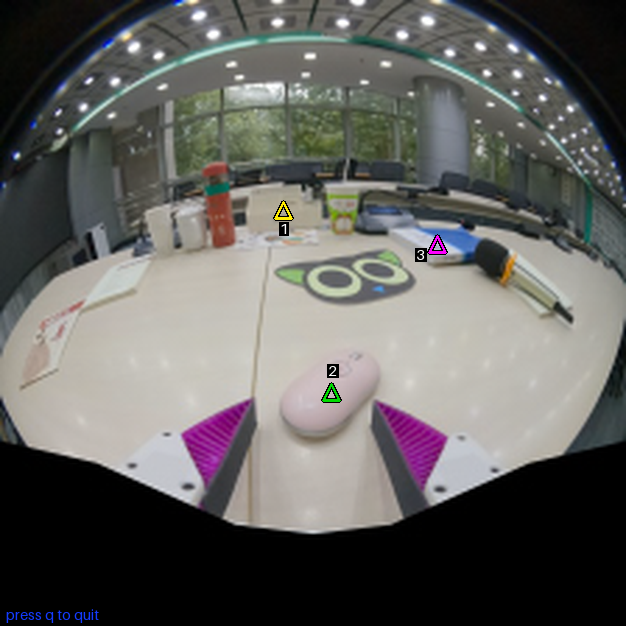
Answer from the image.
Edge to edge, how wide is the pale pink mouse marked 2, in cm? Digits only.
5
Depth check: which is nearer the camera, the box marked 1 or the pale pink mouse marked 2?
pale pink mouse
